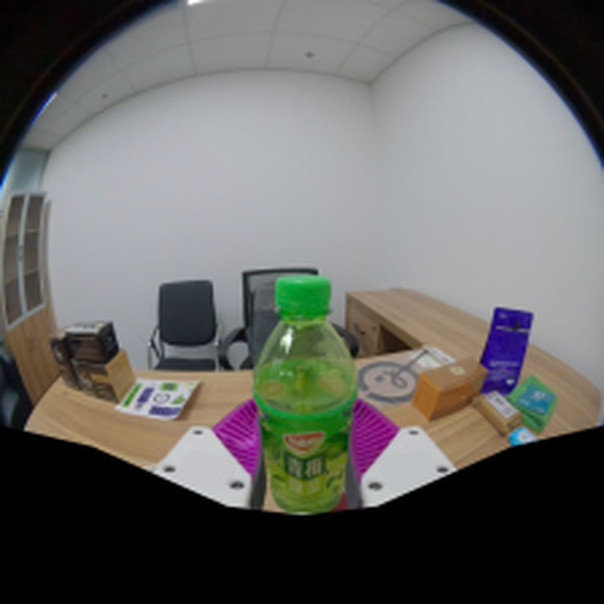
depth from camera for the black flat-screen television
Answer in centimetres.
can't see any black flat-screen television
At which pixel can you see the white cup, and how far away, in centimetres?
white cup not visible
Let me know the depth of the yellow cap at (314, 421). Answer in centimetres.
not in view
Quick one: depth of the booklet at (157, 397)? Answer in centimetres.
approximately 39.2 centimetres
Looking at this photo, what's the depth of the green plastic bottle? Answer in centimetres.
approximately 9.4 centimetres
